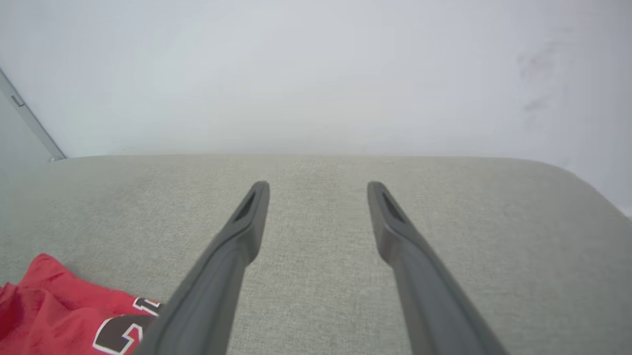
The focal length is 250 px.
- Less than 200 millimeters between the lens and the spot at pixel (386,169)? (Y/N)
- N
- Which is the more distant of the spot at pixel (444,293) and the spot at pixel (364,63)?
- the spot at pixel (364,63)
- ok so the spot at pixel (177,250) and the spot at pixel (468,136), which one is further away from the camera in this shot
- the spot at pixel (468,136)
- Say the depth of the spot at pixel (220,276).
- approx. 66 millimeters
